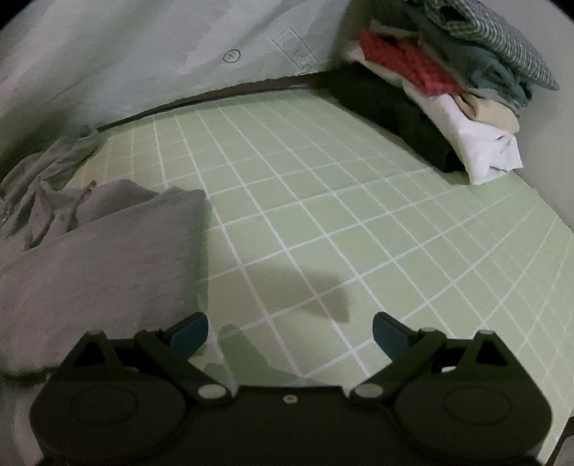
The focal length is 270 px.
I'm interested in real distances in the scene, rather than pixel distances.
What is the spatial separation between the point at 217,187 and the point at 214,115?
0.206m

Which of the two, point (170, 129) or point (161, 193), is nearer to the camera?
point (161, 193)

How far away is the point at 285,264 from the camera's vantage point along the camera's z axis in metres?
0.199

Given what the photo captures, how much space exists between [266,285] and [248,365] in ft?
0.192

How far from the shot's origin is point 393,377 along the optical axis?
0.198 ft

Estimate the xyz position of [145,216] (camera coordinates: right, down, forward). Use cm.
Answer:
(-13.2, -3.0, 20.8)

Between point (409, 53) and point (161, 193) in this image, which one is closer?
point (161, 193)

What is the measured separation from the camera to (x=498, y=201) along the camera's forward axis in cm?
29.8

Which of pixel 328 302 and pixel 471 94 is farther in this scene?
pixel 471 94

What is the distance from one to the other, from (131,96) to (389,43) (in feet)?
1.397

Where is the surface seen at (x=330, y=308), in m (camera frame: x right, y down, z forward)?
(0.024, 0.040, 0.178)

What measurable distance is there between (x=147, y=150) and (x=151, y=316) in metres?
0.250

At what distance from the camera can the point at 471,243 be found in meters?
0.234

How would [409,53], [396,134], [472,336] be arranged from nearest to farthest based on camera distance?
[472,336] < [409,53] < [396,134]

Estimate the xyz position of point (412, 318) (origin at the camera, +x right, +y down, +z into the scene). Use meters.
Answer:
(0.086, 0.050, 0.177)

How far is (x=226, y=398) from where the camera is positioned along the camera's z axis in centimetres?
5.3

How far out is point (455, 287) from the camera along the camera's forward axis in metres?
0.196

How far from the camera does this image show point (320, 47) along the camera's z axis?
369mm

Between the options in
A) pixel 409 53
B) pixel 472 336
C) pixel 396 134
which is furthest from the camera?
pixel 396 134

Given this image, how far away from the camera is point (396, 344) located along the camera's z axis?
0.336 ft

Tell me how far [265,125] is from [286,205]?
18.4 cm

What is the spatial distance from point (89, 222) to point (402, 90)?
44.5 centimetres

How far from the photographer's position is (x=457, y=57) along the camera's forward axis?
0.691 feet
